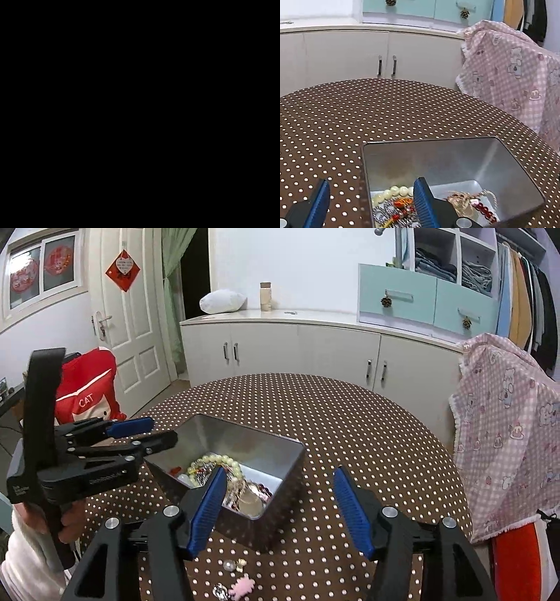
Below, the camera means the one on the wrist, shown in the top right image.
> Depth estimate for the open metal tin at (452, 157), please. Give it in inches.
8.1 inches
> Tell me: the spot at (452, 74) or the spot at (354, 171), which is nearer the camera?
The spot at (354, 171)
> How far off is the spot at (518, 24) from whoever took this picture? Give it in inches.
44.0 inches
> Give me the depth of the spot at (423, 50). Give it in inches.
39.0 inches
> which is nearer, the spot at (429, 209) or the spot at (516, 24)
The spot at (429, 209)
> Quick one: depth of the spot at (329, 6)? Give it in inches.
42.9 inches
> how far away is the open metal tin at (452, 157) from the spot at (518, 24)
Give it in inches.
48.5 inches
